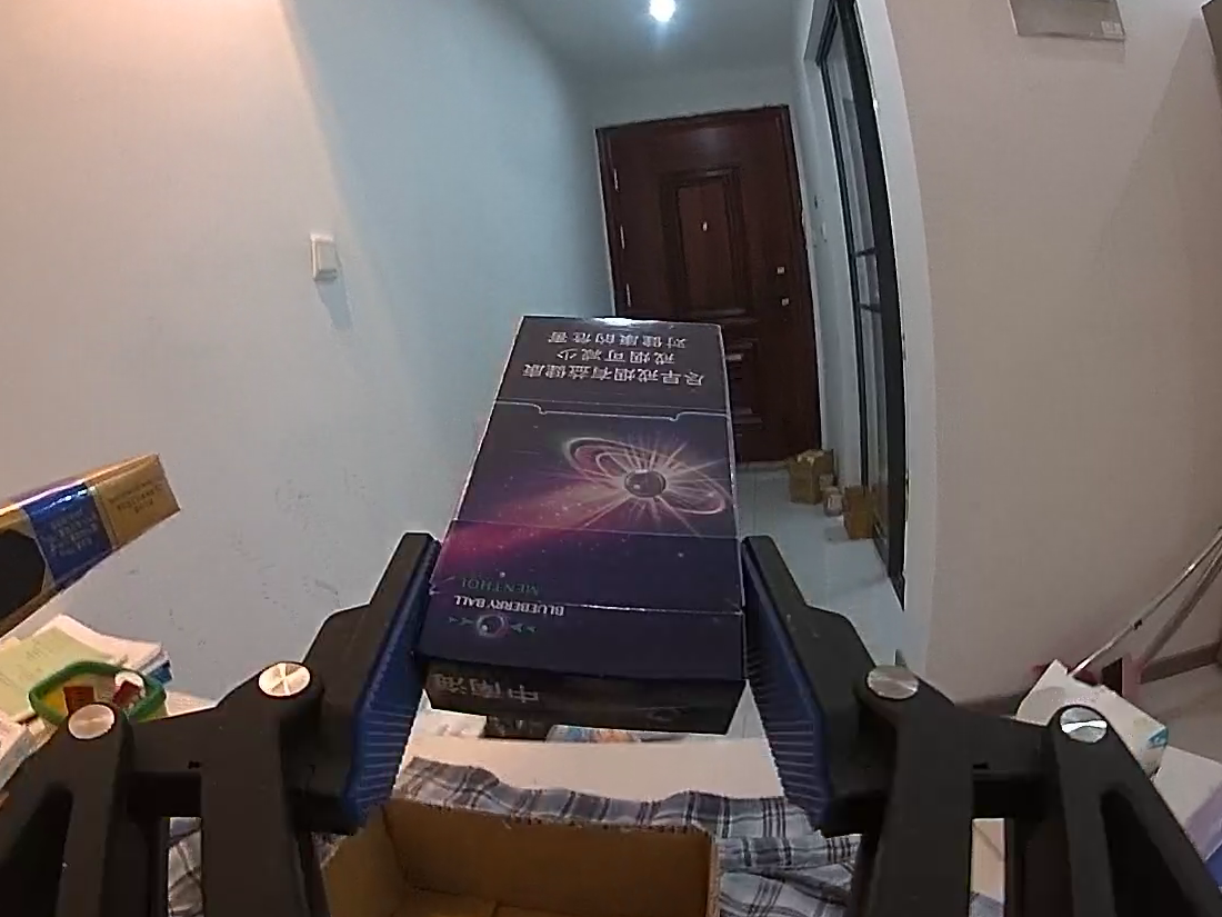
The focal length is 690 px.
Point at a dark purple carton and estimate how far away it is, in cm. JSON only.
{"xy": [584, 596], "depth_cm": 10.1}
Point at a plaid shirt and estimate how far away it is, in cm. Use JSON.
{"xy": [782, 893], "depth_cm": 31.8}
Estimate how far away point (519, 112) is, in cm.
272.4
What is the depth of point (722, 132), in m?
3.900
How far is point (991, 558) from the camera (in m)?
1.316
